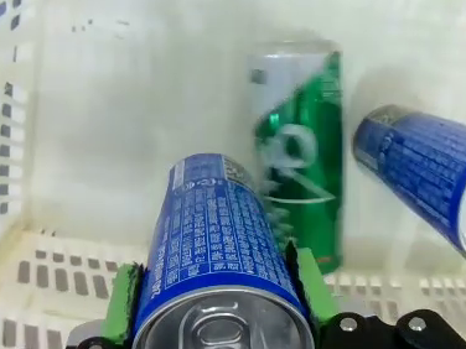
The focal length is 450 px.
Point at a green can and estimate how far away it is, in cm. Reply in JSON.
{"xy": [296, 76], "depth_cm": 21.4}
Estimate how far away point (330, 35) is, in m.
0.267
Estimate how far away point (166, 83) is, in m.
0.273
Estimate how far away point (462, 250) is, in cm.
15.7
